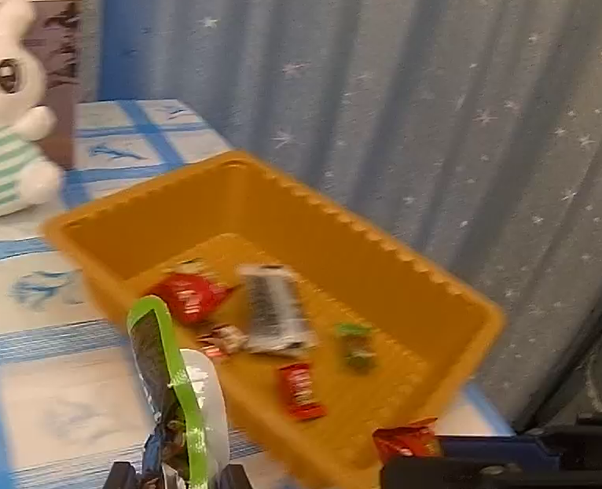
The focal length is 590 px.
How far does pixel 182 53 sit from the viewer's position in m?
0.780

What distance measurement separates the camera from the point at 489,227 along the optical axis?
1.146 meters

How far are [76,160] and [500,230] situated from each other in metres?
0.874

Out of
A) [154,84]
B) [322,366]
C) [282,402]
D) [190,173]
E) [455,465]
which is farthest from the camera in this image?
[154,84]

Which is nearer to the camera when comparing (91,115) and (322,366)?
(322,366)

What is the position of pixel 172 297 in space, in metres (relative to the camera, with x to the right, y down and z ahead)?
(-0.088, 0.036, 0.397)

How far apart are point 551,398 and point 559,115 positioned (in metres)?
0.706

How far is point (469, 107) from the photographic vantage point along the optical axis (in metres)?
0.956

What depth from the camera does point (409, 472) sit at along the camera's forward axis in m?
0.194

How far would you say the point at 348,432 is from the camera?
0.376 meters

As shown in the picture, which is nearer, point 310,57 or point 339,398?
point 339,398

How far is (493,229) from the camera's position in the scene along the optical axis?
116.2 centimetres

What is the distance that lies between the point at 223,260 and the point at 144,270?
0.072 metres

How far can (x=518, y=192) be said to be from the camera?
3.680ft

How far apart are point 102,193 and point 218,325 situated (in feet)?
0.709

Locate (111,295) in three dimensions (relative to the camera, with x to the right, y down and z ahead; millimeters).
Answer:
(-111, 29, 334)

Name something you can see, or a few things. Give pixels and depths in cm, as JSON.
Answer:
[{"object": "green-edged silver foil snack pouch", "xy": [174, 433], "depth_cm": 13.7}]

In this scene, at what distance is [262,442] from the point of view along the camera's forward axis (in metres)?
0.337
